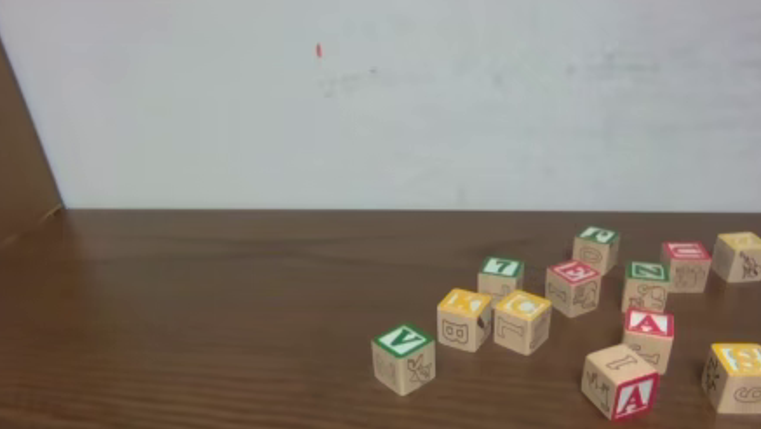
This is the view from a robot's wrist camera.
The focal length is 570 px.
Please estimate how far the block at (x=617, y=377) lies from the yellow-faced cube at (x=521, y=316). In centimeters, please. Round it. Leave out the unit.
8

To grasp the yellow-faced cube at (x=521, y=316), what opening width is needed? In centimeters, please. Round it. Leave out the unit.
4

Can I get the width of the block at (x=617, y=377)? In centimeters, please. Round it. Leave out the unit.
5

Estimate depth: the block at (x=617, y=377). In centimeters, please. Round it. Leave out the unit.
32

